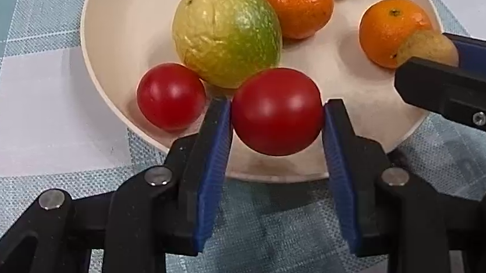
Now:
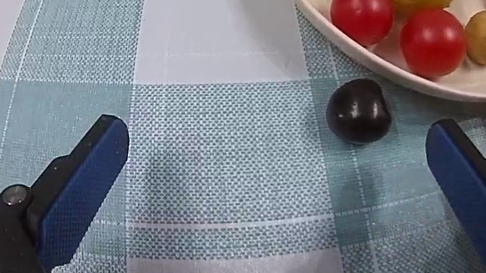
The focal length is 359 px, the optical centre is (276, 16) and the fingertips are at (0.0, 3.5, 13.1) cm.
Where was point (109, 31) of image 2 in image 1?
out of view
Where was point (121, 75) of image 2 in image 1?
out of view
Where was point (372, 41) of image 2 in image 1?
[179, 127]
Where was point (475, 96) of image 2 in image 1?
[304, 173]
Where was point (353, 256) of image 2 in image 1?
out of view
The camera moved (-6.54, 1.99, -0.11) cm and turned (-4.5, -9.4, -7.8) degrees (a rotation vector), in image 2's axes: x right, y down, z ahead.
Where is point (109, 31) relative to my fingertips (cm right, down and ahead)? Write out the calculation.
Same point in image 1: out of view, so can't triangulate
Depth by eye ≈ 16.5 cm
Right of the camera ≈ -8.3 cm
Down from the camera ≈ 0.8 cm
Offset = (right, down, depth) − fingertips = (-8.3, 0.8, 16.5) − (0.0, 3.5, 13.1) = (-8.3, -2.7, 3.4) cm
Between the fingers? no
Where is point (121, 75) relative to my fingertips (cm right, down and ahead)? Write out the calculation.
Same point in image 1: out of view, so can't triangulate
Depth by eye ≈ 15.1 cm
Right of the camera ≈ -7.0 cm
Down from the camera ≈ 2.7 cm
Offset = (right, down, depth) − fingertips = (-7.0, 2.7, 15.1) − (0.0, 3.5, 13.1) = (-7.0, -0.8, 2.0) cm
Between the fingers? no
